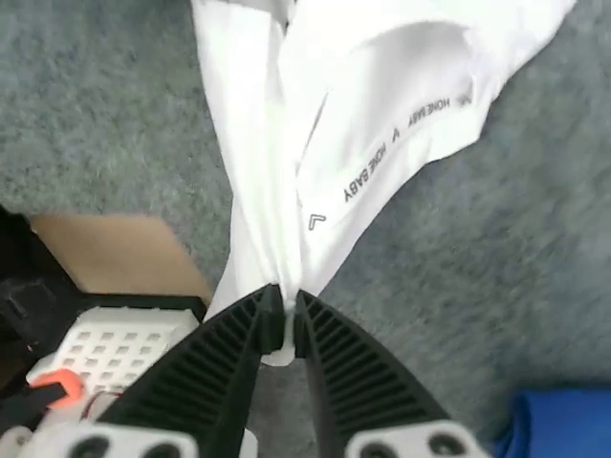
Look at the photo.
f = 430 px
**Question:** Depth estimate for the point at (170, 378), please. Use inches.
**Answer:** 3.6 inches

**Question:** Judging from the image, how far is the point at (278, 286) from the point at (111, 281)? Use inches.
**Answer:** 4.7 inches

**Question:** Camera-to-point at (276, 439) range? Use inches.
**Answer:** 10.0 inches

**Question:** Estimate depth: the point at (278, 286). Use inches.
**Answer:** 5.5 inches

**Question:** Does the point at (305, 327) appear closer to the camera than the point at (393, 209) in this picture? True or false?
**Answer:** true

